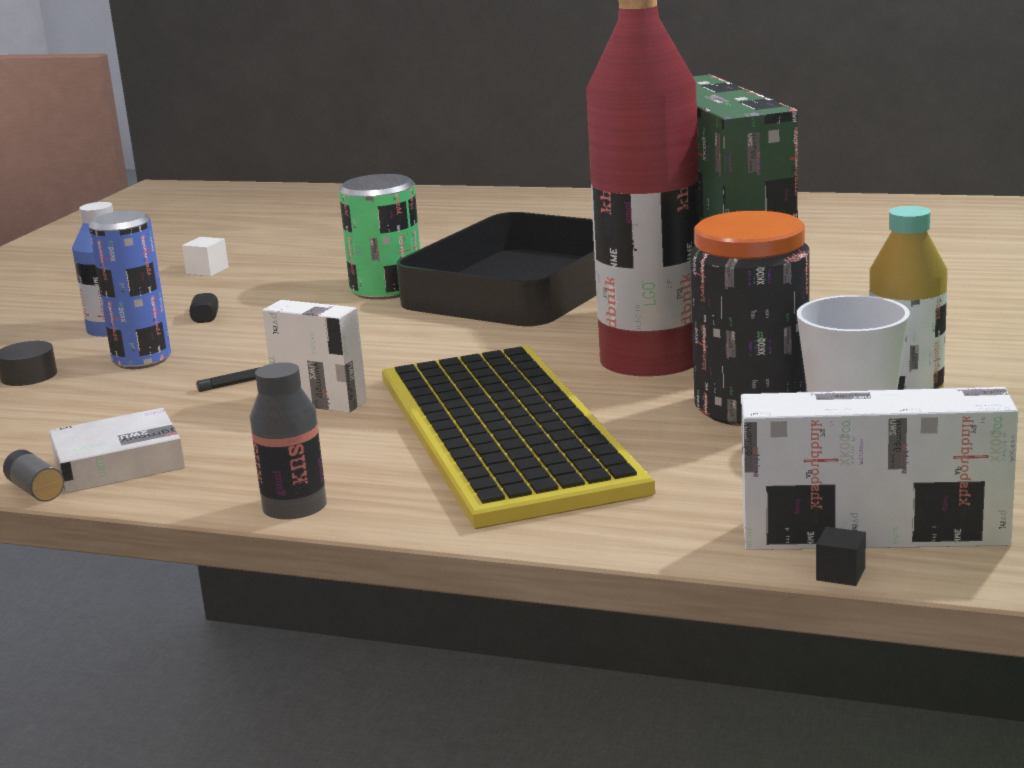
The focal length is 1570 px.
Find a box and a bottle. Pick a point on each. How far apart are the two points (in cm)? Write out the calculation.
Box: pixel (319, 350), depth ≈ 126.0 cm
Bottle: pixel (643, 195), depth ≈ 124.5 cm
Offset across the image ≈ 28.6 cm
Depth offset = 126.0 - 124.5 = 1.5 cm
Straight-line distance = sqrt(offset across the image^2 + depth offset^2) = sqrt(28.6^2 + 1.5^2) = 28.6 cm
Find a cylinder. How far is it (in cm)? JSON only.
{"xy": [27, 363], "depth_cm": 137.7}
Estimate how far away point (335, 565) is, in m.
1.059
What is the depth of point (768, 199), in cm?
125.1
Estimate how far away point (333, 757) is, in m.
1.998
